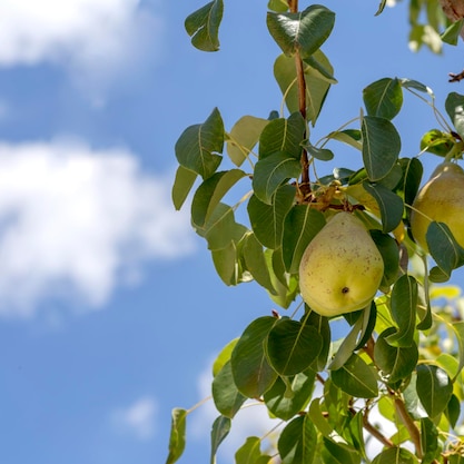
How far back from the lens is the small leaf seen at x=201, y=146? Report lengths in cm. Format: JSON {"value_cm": 119.4}
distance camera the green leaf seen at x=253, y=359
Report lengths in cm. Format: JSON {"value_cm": 124.7}
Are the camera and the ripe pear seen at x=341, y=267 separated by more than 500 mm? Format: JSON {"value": true}
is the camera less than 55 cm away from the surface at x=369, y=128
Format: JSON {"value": false}
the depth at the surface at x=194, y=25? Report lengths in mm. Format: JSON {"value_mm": 1198}
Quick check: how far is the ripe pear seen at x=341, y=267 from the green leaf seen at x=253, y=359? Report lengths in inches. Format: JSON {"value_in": 6.2}
